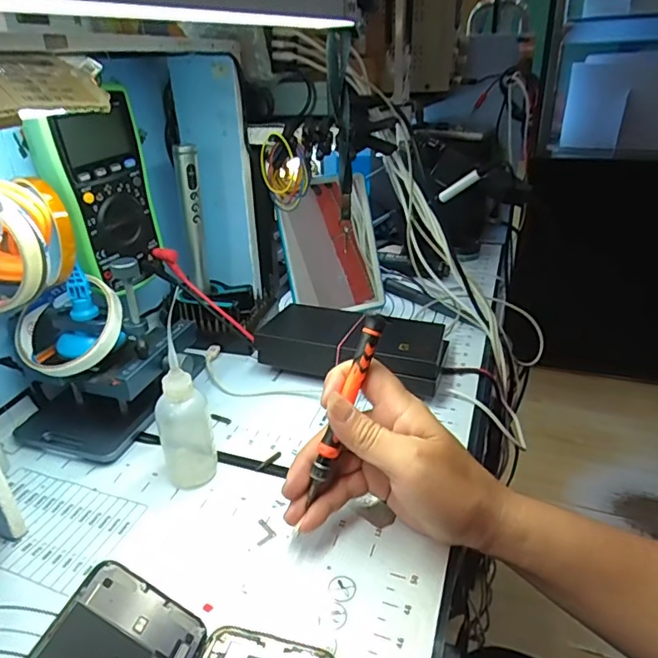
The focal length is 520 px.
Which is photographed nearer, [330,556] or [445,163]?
[330,556]

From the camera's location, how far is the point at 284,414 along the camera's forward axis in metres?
0.456

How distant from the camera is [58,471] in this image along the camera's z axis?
0.402m

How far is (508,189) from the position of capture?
2.369 feet

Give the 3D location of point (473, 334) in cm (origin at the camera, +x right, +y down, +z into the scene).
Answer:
(16.1, 0.6, 57.7)

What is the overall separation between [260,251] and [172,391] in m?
0.295

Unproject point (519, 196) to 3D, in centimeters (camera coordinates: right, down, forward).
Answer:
(26.9, -18.8, 73.2)

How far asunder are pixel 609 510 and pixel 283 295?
1.077 m

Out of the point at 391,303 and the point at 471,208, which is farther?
the point at 471,208

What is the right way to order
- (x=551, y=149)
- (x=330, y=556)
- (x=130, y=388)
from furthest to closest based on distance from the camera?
(x=551, y=149), (x=130, y=388), (x=330, y=556)

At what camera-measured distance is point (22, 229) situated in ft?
1.112

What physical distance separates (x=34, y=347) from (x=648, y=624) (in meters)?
0.466

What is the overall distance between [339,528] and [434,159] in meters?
0.592

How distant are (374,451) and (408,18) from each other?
53.8 centimetres

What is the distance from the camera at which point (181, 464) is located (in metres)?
0.382

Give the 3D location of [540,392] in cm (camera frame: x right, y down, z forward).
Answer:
(69.2, 20.8, 168.9)

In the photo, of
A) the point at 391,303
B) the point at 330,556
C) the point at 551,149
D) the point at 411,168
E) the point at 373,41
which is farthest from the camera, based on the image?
the point at 551,149

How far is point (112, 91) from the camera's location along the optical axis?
17.43 inches

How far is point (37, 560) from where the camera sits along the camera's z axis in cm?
33.2

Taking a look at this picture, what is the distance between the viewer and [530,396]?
1.675m

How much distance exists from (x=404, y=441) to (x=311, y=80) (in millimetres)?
408

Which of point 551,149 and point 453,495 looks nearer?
point 453,495

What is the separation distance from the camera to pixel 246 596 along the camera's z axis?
30.8 centimetres
